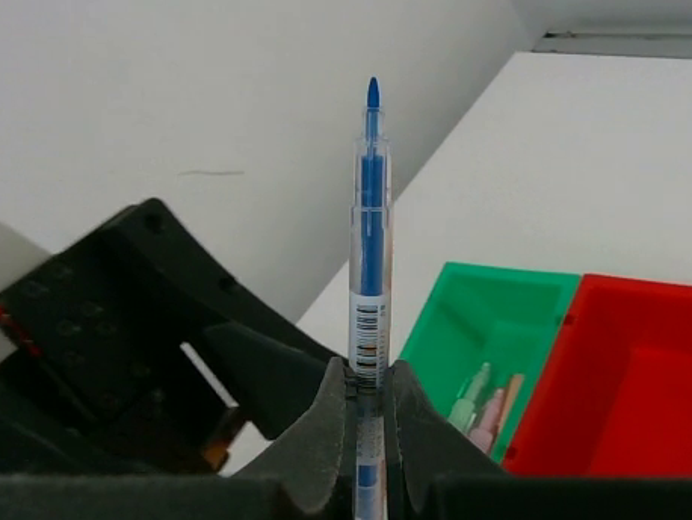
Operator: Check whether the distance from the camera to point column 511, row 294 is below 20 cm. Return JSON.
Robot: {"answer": false}
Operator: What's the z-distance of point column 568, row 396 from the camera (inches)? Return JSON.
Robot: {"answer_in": 13.8}
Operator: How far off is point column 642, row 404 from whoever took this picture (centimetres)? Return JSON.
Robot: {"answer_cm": 36.8}
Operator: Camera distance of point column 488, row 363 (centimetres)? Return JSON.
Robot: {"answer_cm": 47.0}
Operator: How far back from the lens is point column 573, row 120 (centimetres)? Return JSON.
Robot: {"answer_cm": 57.8}
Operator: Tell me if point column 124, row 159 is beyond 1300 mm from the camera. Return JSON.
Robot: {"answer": false}
